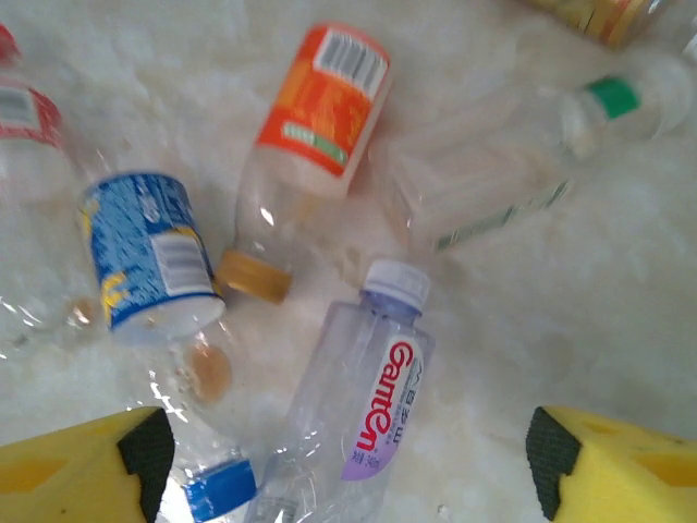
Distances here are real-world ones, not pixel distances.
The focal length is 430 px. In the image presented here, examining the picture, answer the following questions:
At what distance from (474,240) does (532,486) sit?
0.130 meters

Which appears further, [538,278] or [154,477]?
[538,278]

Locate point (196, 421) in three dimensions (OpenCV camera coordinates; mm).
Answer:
(-84, 86, 235)

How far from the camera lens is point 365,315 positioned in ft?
0.641

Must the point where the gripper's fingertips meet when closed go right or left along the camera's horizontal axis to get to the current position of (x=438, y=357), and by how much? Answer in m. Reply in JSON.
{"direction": "right", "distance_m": 0.048}

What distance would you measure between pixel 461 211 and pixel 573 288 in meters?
0.082

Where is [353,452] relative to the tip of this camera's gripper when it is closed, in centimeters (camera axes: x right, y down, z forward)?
(0.1, 4.1, 8.2)

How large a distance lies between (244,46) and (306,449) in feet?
0.908

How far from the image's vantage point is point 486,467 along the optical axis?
8.35 inches

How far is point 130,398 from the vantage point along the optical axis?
0.244 m

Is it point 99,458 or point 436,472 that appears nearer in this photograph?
point 99,458

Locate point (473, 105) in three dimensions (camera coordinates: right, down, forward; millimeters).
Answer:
(80, -103, 273)

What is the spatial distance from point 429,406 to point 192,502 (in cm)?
12.1

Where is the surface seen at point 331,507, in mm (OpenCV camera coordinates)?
(-7, 104, 184)

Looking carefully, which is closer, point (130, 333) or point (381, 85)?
point (130, 333)

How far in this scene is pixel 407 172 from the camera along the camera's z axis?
210mm

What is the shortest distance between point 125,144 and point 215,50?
0.311ft

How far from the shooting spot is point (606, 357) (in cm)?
22.0

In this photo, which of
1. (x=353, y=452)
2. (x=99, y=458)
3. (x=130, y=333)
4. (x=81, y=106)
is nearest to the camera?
(x=99, y=458)

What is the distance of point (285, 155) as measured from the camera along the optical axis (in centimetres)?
21.7

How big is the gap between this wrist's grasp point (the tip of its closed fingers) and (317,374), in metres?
0.112

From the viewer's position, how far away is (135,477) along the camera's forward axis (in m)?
0.079

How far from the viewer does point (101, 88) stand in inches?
12.48

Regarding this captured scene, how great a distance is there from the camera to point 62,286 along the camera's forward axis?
0.265 meters

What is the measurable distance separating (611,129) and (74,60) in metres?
0.375

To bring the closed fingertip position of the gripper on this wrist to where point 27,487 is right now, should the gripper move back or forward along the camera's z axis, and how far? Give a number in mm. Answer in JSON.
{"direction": "back", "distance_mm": 28}

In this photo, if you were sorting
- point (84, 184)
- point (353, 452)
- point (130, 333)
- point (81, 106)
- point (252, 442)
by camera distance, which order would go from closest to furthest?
point (353, 452) < point (130, 333) < point (252, 442) < point (84, 184) < point (81, 106)
